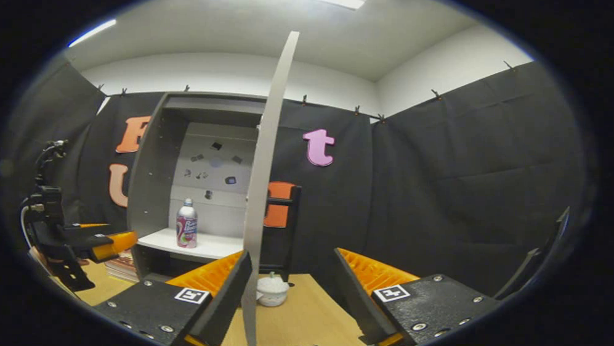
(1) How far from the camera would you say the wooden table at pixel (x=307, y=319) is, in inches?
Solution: It's 17.0 inches away.
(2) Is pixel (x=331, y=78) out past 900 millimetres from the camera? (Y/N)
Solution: Y.
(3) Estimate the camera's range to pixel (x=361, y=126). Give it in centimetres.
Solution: That's 124.2 centimetres.
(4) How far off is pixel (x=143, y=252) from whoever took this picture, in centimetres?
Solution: Somewhere near 37.2 centimetres.
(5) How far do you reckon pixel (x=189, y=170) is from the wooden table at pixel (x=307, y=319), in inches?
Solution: Roughly 34.2 inches in a straight line.
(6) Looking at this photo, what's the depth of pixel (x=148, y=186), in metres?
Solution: I'd estimate 0.463 metres.
